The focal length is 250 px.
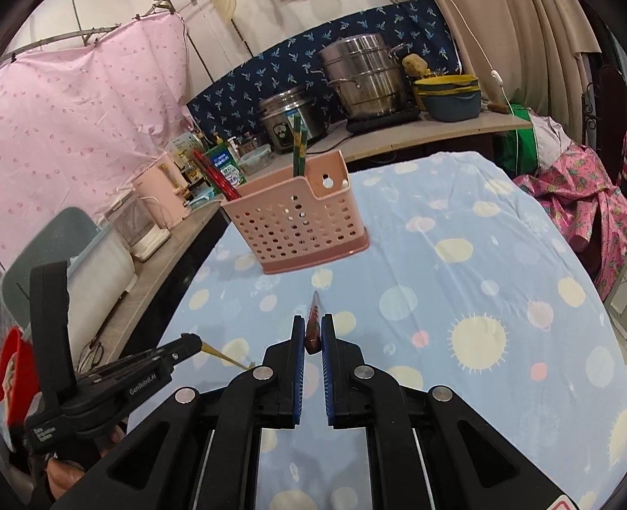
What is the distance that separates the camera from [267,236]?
0.378 m

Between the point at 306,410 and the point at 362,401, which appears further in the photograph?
the point at 306,410

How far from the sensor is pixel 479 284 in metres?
0.249

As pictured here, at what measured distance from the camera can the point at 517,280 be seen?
22.6cm

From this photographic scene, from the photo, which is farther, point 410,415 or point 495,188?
point 495,188

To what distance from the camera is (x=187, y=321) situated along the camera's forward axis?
1.360ft

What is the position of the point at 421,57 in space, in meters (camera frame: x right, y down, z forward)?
(0.481, -0.889, 0.792)

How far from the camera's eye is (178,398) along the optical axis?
6.0cm

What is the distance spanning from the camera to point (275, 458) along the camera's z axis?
18.8 centimetres

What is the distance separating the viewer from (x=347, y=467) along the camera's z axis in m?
0.162

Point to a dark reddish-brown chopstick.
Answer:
(313, 321)

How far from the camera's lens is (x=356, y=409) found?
0.065m

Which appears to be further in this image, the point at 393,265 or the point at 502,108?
the point at 502,108

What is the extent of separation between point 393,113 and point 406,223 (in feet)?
2.005

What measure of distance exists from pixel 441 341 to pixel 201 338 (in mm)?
348

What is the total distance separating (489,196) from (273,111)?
34.51 inches

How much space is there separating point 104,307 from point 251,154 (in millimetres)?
832

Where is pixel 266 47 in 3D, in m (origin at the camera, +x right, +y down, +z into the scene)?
(-0.251, -1.116, 0.991)

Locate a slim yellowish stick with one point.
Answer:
(219,355)
